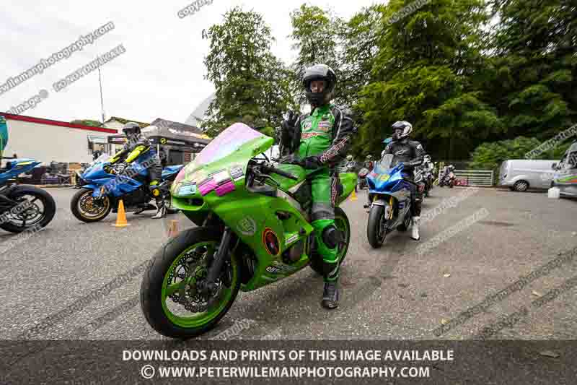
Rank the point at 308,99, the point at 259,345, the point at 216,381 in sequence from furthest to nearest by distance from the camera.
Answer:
the point at 308,99, the point at 259,345, the point at 216,381

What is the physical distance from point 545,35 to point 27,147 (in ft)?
134

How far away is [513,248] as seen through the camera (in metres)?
4.37

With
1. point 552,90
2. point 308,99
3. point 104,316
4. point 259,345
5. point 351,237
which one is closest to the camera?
point 259,345

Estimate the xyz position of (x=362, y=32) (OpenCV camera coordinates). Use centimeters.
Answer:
(662, -1434, 2661)

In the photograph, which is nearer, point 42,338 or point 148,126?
point 42,338

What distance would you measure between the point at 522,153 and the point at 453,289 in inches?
814

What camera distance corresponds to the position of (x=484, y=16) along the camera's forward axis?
21219 millimetres

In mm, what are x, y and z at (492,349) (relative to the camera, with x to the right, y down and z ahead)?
(1353, 1039, 1973)

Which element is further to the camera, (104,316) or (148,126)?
(148,126)

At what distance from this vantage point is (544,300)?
2.70 m

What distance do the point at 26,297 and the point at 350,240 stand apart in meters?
4.13

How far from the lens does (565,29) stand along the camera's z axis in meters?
19.8

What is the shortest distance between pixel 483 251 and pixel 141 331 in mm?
4412

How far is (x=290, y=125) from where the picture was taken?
10.0 feet

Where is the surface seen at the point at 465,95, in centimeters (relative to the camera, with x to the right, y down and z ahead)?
(1126, -615, 1889)

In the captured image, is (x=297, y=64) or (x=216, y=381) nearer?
(x=216, y=381)

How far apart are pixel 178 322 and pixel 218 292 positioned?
1.03 feet

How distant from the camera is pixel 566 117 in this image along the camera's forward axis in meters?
19.0

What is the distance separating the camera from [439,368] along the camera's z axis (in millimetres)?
1797

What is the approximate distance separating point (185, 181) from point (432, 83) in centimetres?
2075

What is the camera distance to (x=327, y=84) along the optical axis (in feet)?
9.27

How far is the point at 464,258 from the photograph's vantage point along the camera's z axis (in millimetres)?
3959
